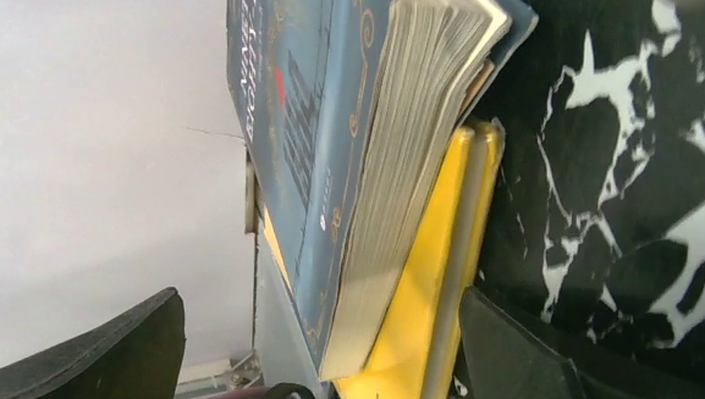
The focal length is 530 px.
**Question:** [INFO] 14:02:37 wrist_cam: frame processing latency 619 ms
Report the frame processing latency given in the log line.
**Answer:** 619 ms

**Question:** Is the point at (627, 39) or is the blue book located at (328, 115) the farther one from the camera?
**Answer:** blue book located at (328, 115)

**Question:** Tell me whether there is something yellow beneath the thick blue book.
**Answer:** Yes, there is.

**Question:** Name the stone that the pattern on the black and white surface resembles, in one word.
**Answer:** Marble

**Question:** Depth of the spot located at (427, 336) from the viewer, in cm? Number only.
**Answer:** 15.6

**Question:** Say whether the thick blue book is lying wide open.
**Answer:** No, it is closed.

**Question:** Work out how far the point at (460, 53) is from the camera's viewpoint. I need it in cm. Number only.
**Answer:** 11.6

